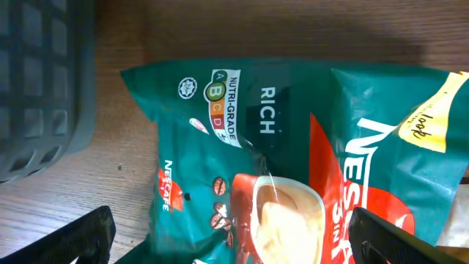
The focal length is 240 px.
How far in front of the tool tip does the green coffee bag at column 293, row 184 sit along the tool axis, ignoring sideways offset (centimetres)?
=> Around 2.2 cm to go.
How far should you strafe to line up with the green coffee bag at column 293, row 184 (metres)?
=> About 0.029 m right, I think.
